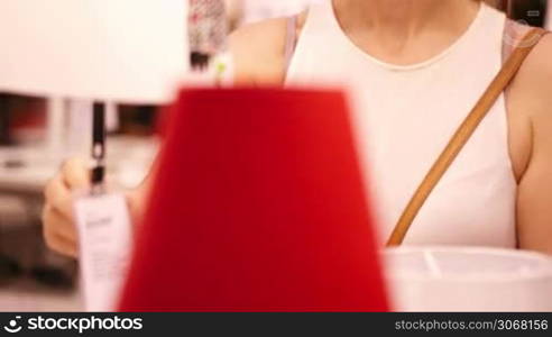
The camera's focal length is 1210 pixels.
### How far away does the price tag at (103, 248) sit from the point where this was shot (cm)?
113cm

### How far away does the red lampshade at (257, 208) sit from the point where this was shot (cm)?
90cm

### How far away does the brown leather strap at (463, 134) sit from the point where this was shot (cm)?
160cm

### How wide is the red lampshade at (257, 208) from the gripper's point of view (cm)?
20cm

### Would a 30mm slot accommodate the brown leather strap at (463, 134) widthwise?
yes

